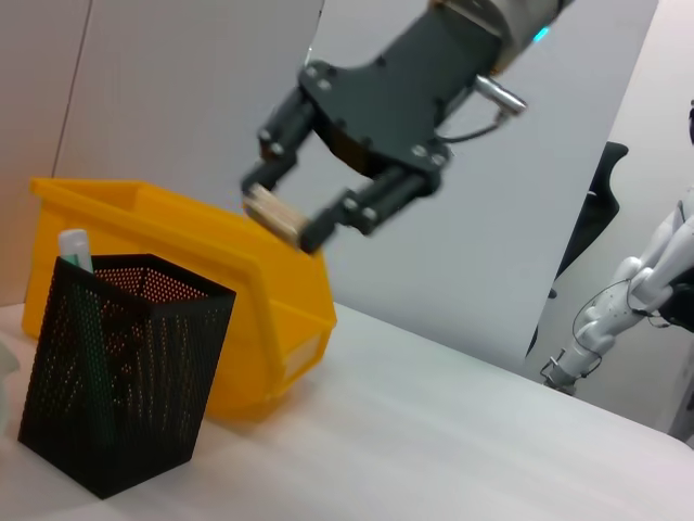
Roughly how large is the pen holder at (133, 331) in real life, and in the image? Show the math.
Physical size: about 14.3 cm
Edges: (94, 494), (151, 255)
Apparent size = sqrt((151 - 94)^2 + (494 - 255)^2) = 246 px
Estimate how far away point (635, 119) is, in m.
2.349
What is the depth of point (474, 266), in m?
0.874
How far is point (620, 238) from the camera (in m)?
2.430
